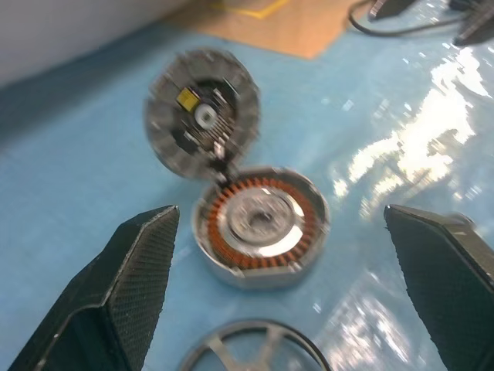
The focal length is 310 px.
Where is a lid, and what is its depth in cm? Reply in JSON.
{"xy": [203, 103], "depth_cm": 18.8}
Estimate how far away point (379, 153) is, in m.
0.260
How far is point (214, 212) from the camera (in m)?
0.193
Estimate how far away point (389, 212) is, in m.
0.101
